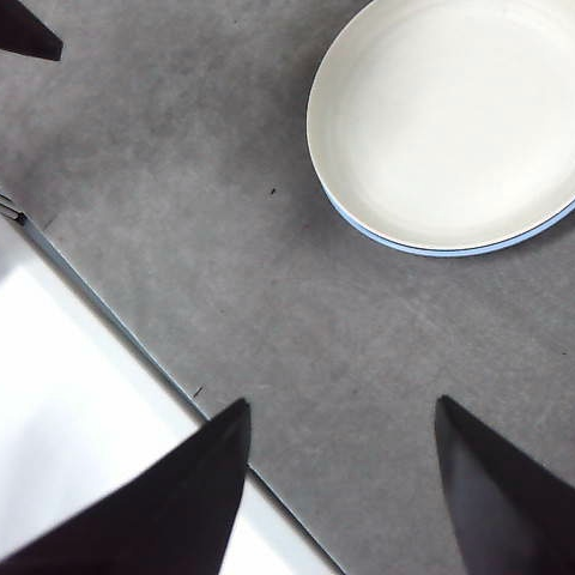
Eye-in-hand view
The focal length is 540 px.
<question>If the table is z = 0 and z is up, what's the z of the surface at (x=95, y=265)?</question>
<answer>Relative to the table, the height of the surface at (x=95, y=265) is 0.0 inches.</answer>
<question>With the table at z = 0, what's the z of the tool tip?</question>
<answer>The fingertips are 8.4 inches off the table.</answer>
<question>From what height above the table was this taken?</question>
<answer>The lens's height over the table is 13.1 inches.</answer>
